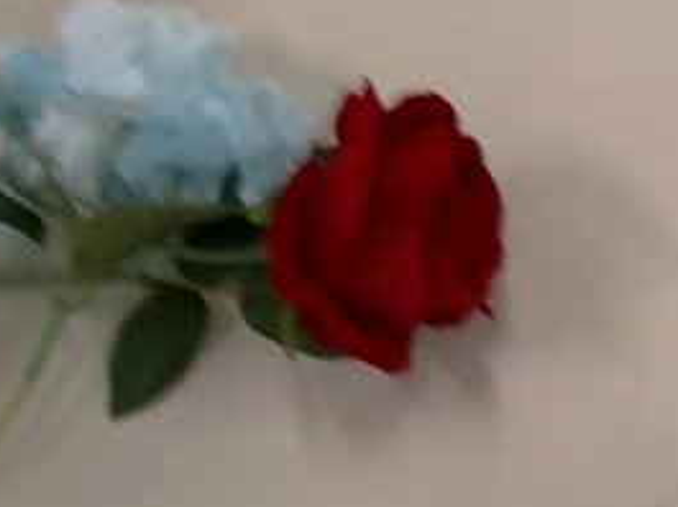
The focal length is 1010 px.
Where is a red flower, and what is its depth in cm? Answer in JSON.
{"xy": [400, 221], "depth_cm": 29.3}
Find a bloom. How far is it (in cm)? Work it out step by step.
Position in the image: (113, 106)
Edges: (130, 6), (140, 203)
Span in pixels = sqrt((140 - 130)**2 + (203 - 6)**2) = 197 px
Physical span ~ 6.7 cm
Distance from the camera = focal length * physical span / span in pixels = 1010 * 6.7 / 197 = 34.4 cm
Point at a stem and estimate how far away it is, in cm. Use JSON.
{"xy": [47, 346], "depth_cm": 41.2}
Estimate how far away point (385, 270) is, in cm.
29.8
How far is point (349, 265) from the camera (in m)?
0.301
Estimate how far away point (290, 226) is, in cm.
30.2
